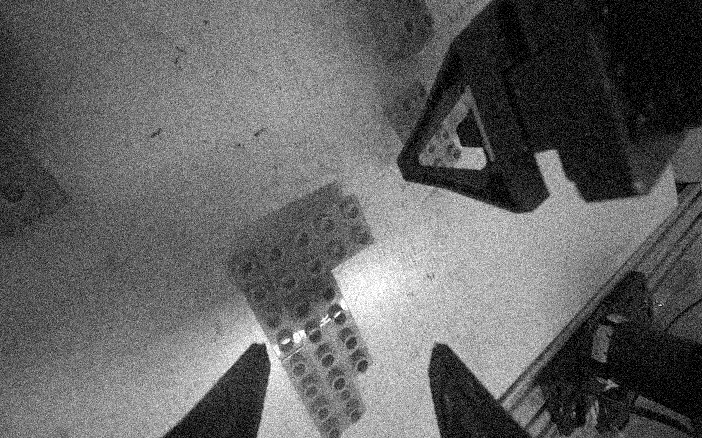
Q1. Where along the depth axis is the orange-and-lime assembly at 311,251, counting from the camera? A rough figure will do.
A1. About 14 centimeters from the camera.

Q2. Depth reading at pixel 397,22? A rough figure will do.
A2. Somewhere near 15 centimeters.

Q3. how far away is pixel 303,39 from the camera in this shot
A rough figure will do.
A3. Around 15 centimeters.

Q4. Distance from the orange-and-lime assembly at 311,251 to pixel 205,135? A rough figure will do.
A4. About 8 centimeters apart.

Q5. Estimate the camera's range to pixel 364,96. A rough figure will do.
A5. Roughly 17 centimeters.

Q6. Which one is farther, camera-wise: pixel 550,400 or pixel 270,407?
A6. Looks like pixel 550,400.

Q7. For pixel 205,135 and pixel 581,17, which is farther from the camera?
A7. Pixel 205,135, it's more distant.

